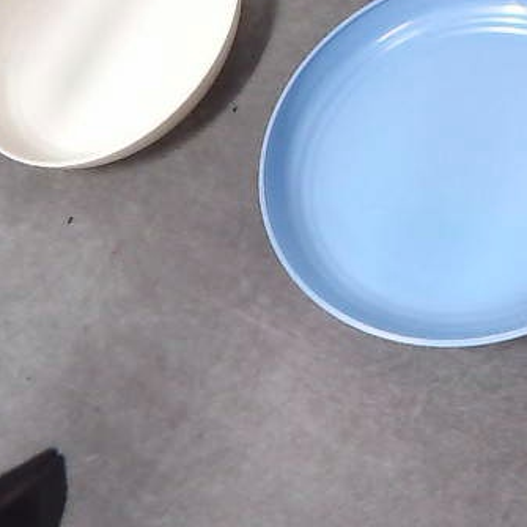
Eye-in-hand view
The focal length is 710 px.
The horizontal direction the white plate seen at <104, 38> must move in the image to reach the blue plate seen at <479, 148> is right.
Vertical direction of the white plate seen at <104, 38> from the blue plate seen at <479, 148> in the frame: up
